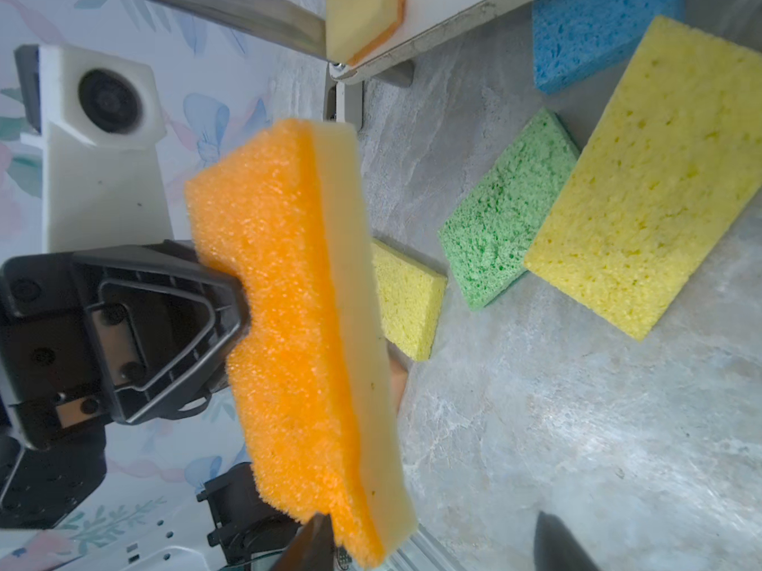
fingertips to the orange underside at (369, 49) along approach axis (cm) = 26.1
fingertips to the orange sponge at (279, 217) along approach axis (cm) = 3.9
fingertips to the pale yellow sponge at (410, 286) along approach axis (cm) = 25.4
Up/down (gripper camera) from the gripper axis to the orange sponge at (279, 217) = up
hand lateral shift for the orange underside at (369, 49) (cm; count right as positive) = -4.1
